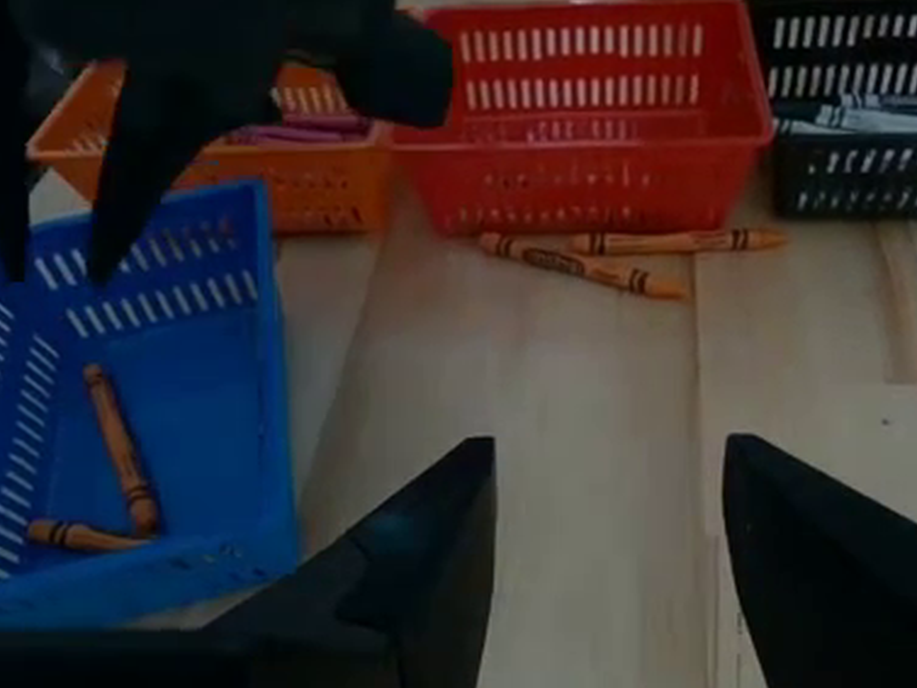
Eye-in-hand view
How far away along the pointing direction is the red basket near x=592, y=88 from the gripper fingertips? No need to be exact.
Roughly 32 cm.
